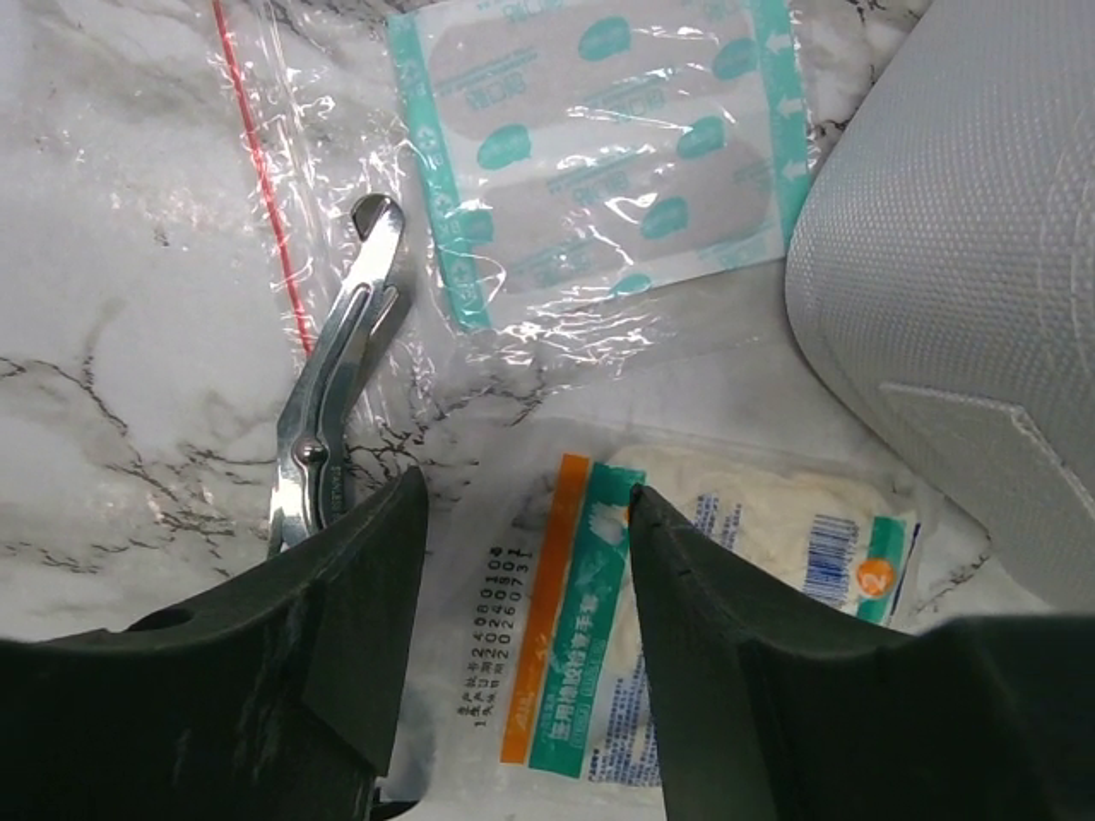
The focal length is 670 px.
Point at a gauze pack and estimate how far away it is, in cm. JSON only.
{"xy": [609, 146], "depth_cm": 14.7}
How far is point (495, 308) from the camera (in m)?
0.15
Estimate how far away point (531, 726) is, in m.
0.17
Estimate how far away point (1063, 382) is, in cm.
10.0
